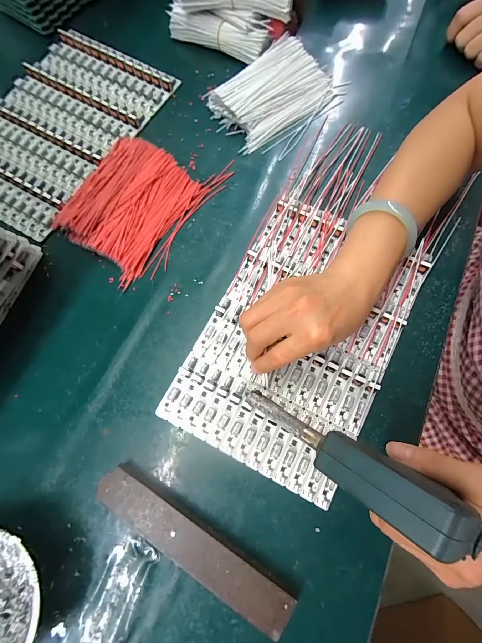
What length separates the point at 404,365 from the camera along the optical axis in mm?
275

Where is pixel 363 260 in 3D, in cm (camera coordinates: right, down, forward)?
(11.4, -5.4, 24.5)

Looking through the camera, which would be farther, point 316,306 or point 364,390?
point 364,390

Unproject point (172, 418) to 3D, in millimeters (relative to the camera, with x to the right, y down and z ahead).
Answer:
(-69, 102, 278)

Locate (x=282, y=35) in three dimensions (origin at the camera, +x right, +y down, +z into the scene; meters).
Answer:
(0.061, -0.385, 0.403)

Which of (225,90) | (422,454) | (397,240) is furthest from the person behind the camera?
(225,90)

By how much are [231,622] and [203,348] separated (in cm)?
24.9

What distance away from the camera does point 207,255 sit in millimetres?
337

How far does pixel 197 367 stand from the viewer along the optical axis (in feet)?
0.956

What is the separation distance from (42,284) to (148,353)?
157 millimetres

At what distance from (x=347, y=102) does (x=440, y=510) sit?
474mm

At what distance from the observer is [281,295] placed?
22.9cm

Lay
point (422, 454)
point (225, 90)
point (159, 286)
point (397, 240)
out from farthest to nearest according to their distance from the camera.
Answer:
point (225, 90) > point (159, 286) > point (397, 240) > point (422, 454)

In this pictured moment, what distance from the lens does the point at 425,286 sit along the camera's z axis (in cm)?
29.8

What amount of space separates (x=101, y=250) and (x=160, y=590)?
13.67 inches

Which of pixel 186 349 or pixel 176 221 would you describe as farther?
pixel 176 221

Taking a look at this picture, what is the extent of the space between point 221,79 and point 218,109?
7.9cm

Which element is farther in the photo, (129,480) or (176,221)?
(176,221)

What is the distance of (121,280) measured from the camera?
0.334 metres

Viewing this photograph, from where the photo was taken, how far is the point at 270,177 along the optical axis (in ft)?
1.216

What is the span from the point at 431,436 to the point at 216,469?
0.301 metres

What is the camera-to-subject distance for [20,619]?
22.7cm

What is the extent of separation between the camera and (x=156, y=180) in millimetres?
363
